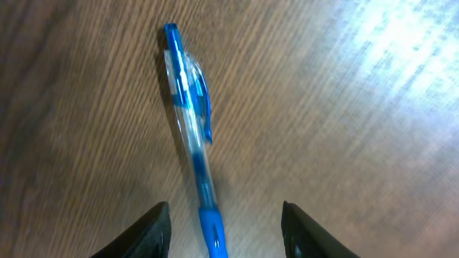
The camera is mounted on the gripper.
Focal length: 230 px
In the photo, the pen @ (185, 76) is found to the left of the gripper.
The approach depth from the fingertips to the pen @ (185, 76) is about 0.03 m.
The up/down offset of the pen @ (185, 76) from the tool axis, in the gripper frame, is 0.05 m up.
